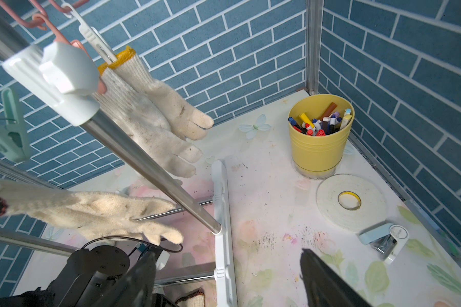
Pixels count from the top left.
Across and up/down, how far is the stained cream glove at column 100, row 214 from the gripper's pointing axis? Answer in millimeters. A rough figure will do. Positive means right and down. -161, 73
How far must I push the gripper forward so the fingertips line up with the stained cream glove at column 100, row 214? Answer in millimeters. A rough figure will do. 106
